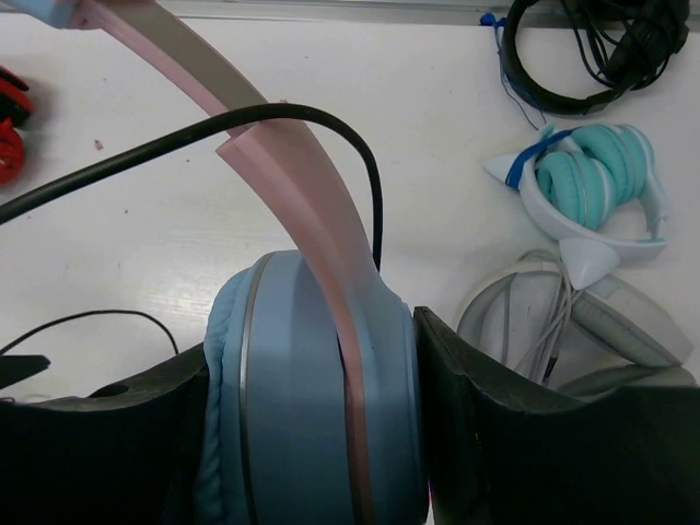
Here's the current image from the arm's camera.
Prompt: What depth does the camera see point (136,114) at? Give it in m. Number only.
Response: 0.515

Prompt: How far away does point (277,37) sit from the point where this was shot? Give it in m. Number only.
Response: 0.516

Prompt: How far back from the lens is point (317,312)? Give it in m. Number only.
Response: 0.100

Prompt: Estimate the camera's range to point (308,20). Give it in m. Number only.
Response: 0.517

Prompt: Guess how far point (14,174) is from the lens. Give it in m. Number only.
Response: 0.492

